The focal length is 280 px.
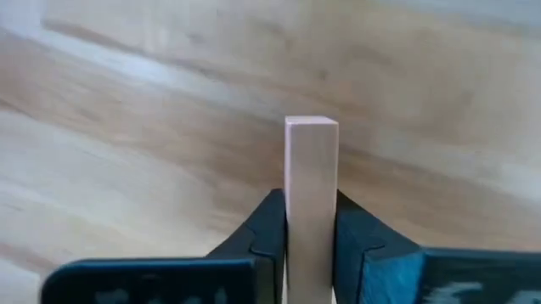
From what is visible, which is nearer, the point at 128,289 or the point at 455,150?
the point at 128,289

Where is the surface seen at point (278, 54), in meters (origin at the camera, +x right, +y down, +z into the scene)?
(0.003, -0.042, 0.117)

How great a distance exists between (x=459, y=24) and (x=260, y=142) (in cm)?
9.3

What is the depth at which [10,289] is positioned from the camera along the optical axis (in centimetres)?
16.4

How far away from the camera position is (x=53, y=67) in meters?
0.133

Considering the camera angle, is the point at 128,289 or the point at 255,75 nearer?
the point at 128,289

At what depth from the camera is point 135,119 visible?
13.2 cm

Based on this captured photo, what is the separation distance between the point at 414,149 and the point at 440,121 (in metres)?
0.015

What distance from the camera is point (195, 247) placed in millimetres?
141

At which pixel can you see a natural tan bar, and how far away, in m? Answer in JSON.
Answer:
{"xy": [311, 182], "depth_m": 0.078}

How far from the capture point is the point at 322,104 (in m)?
0.119

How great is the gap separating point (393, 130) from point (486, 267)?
0.089m

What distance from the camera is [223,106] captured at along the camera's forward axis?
4.93 inches

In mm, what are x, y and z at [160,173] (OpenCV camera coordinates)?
(-54, 11, 136)

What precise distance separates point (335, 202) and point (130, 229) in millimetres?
116

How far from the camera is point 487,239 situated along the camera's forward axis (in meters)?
0.120

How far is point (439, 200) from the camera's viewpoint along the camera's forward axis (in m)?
0.119

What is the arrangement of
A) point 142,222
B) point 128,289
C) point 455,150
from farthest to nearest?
point 142,222, point 455,150, point 128,289
